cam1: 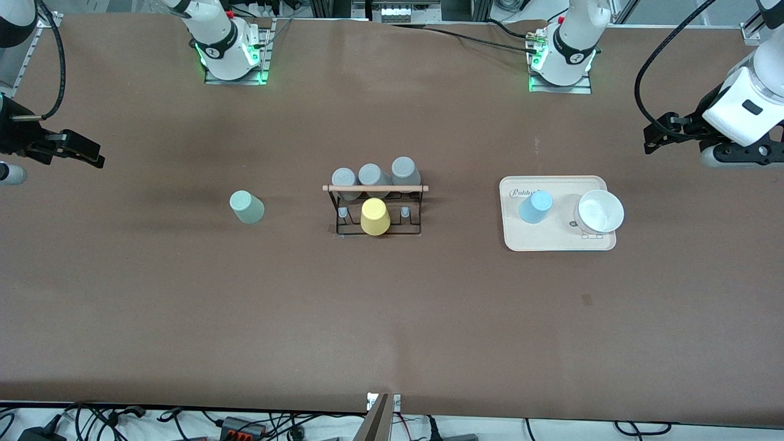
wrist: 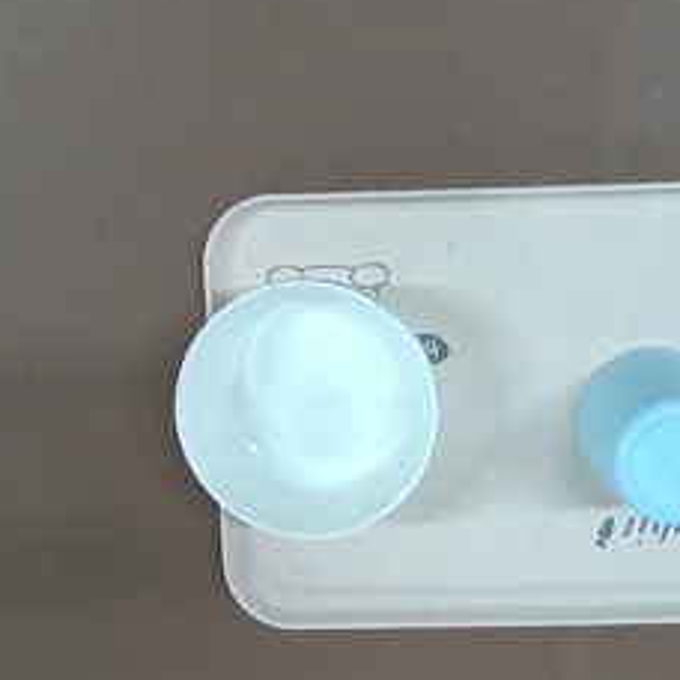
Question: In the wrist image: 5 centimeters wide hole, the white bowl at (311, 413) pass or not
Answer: no

